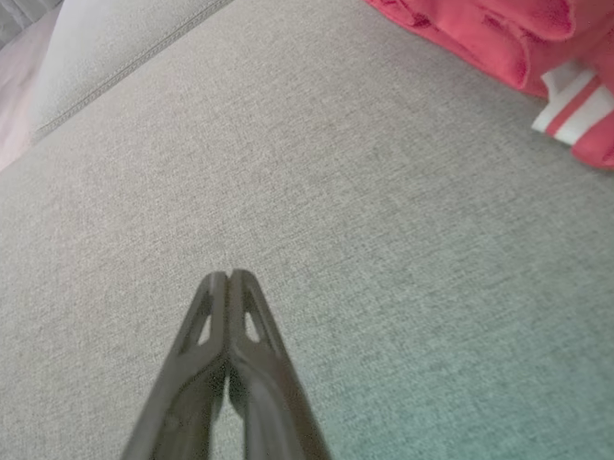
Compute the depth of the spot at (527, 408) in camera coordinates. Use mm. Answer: 125
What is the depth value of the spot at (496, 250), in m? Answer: 0.151
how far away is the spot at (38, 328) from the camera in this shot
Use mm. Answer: 206
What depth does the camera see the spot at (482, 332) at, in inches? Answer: 5.5
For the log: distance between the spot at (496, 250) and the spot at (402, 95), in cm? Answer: 8.5
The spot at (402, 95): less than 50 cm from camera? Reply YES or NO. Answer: YES
